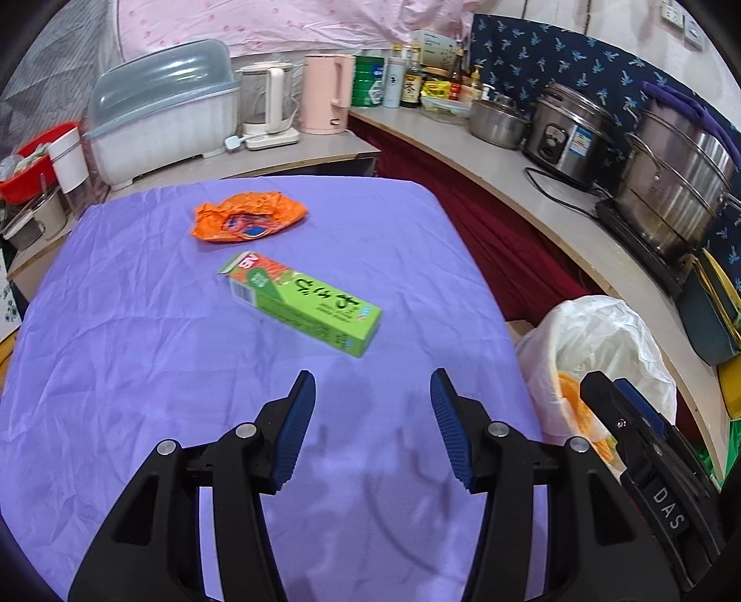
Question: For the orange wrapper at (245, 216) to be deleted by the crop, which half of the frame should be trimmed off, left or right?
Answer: Left

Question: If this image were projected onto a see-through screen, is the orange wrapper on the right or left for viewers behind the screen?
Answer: Right

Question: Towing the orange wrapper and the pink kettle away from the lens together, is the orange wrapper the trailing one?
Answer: Yes

